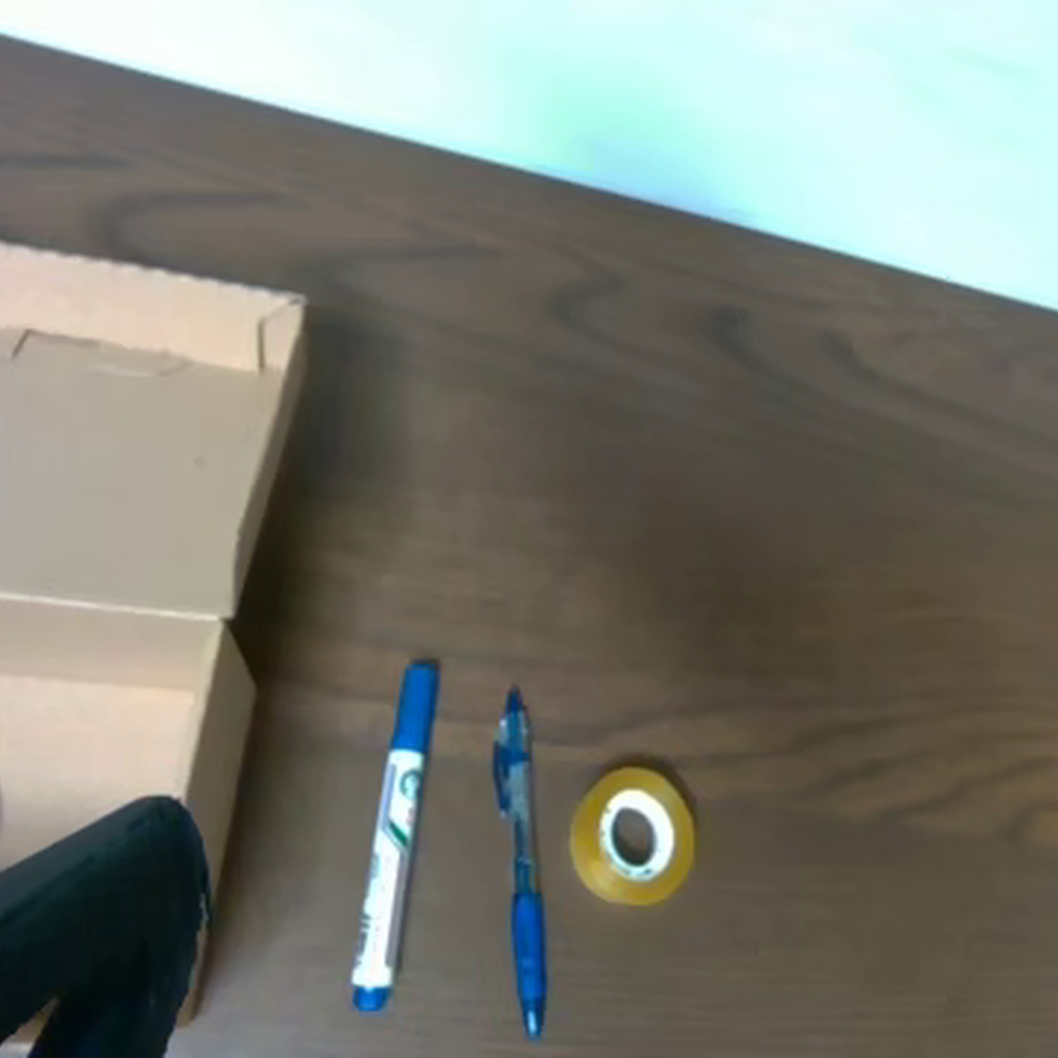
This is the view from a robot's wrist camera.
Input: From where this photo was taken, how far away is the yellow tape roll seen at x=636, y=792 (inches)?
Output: Approx. 16.9 inches
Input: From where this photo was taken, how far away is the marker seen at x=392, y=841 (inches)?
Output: Approx. 15.7 inches
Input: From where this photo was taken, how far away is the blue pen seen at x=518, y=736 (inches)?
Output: Approx. 17.3 inches
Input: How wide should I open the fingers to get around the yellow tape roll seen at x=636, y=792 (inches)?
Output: Approx. 2.1 inches
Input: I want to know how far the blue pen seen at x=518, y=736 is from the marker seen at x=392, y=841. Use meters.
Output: Approx. 0.072 meters
